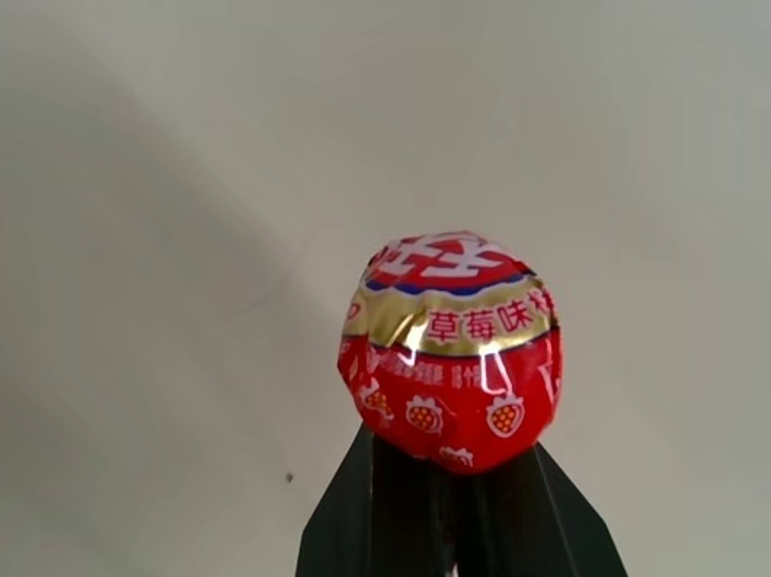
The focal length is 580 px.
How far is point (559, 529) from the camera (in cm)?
6.4
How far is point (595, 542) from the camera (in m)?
0.064
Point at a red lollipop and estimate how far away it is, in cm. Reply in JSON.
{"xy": [450, 350], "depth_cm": 6.5}
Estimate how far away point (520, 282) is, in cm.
7.1
